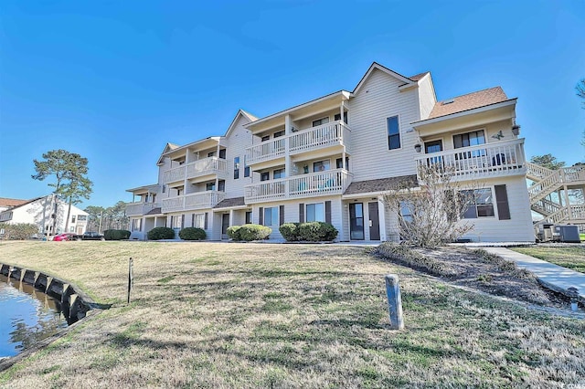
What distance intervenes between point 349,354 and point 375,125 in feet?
53.3

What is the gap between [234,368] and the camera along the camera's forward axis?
290cm

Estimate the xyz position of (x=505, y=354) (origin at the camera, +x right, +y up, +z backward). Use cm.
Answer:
(217, -164, -272)

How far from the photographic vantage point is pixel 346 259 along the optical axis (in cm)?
775

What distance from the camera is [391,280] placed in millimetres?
3723

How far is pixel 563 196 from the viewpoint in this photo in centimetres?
1662

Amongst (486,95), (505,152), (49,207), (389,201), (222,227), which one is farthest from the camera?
(49,207)

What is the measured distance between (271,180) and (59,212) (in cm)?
5622

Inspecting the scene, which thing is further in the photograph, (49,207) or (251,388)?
(49,207)

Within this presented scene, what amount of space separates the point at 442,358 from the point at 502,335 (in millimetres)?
1031

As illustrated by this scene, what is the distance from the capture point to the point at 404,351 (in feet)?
9.54

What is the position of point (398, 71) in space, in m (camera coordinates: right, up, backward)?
(6.72, 7.76, -16.83)

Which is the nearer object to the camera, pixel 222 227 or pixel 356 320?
pixel 356 320

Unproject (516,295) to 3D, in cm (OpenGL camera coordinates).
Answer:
(398, -179, -473)

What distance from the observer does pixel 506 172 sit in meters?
12.2

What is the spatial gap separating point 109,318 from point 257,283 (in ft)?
9.90

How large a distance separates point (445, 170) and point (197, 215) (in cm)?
2158

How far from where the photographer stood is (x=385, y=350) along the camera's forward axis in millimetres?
2955

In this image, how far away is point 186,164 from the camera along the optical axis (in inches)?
1043

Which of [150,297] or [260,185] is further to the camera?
[260,185]

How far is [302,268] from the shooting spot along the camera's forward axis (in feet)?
23.0

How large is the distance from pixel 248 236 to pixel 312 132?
8299 millimetres

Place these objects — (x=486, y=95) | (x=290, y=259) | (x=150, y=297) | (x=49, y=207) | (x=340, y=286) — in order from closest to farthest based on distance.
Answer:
1. (x=340, y=286)
2. (x=150, y=297)
3. (x=290, y=259)
4. (x=486, y=95)
5. (x=49, y=207)
